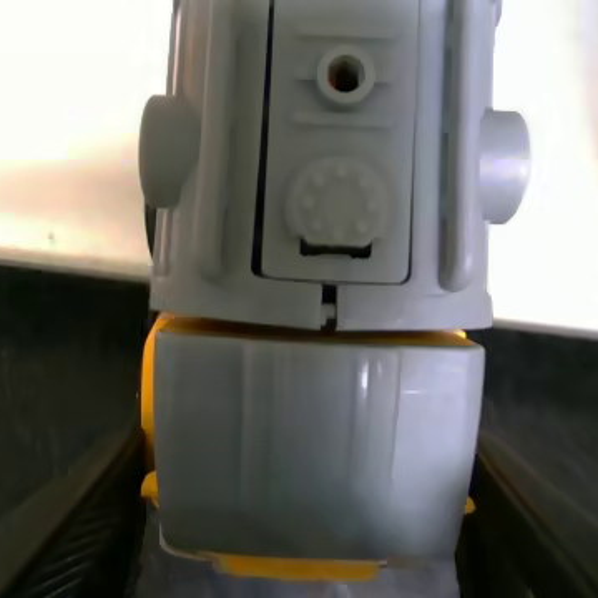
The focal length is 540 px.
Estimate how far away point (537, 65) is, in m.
0.173
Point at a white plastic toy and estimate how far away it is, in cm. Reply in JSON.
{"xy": [334, 158], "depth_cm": 6.3}
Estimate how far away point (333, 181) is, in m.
0.063
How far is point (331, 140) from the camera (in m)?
0.065
